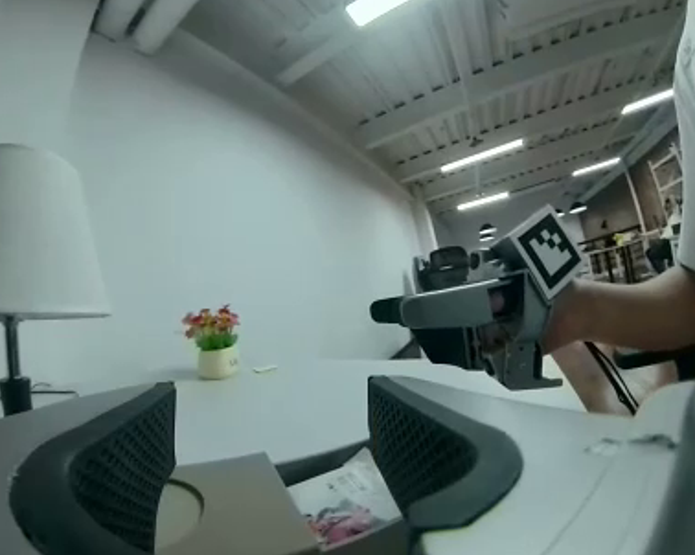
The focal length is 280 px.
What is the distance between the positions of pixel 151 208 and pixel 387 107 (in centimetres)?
294.1

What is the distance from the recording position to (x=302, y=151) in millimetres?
2222

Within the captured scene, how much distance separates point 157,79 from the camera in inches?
41.67

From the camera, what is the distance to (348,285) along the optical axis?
255.5 cm

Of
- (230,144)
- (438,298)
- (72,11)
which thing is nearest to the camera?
(438,298)

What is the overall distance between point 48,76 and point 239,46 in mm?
1737

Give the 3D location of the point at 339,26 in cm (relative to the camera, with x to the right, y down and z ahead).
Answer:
(6.7, -190.4, 166.8)

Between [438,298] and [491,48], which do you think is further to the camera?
[491,48]

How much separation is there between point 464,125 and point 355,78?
183.6 centimetres

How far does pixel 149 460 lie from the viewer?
0.209 feet

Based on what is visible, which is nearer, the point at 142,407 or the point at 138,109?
the point at 142,407

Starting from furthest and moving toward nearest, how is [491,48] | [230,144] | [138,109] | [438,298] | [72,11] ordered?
[491,48] → [230,144] → [138,109] → [72,11] → [438,298]

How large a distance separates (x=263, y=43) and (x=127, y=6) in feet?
4.24

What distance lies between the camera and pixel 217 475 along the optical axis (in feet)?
0.59

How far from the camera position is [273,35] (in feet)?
5.58

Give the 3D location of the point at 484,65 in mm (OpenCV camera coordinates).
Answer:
(1552, -2058, 2386)

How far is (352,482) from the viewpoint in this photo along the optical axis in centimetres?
23.2

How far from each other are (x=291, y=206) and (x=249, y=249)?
57.7cm

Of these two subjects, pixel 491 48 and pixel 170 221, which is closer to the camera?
pixel 170 221

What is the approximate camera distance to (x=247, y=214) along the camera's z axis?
1.58 metres

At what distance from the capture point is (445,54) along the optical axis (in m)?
2.23

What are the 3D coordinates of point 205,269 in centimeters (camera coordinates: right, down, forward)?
(-71.0, -2.8, 127.6)

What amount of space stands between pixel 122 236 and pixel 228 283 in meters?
0.62
